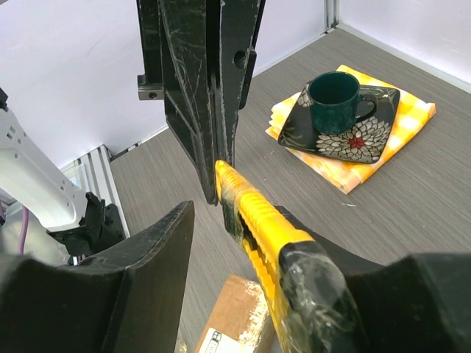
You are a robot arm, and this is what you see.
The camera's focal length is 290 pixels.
Q: Which way, right or left, should the view swing so the shot moves off the white label located at (216, 342) and onto the yellow utility knife located at (298, 260)?
A: right
Q: In a horizontally flipped copy of this photo, is the yellow utility knife located at (298, 260) to the right or left of the white label located at (216, 342)?
A: left
Q: Suppose a laser rangefinder on the camera measures both. Which reflection returns sooner, the white label located at (216, 342) or the yellow utility knife located at (298, 260)?
A: the yellow utility knife
Q: If rows were numbered upward starting from the bottom edge, which of the yellow utility knife located at (298, 260) or the white label located at (216, 342) would be in a higher-numbered row?
A: the yellow utility knife
Q: Were the photo printed and hung upside down on a wall, which of the white label located at (216, 342) or the yellow utility knife located at (298, 260) would be seen nearer the ceiling?
A: the white label
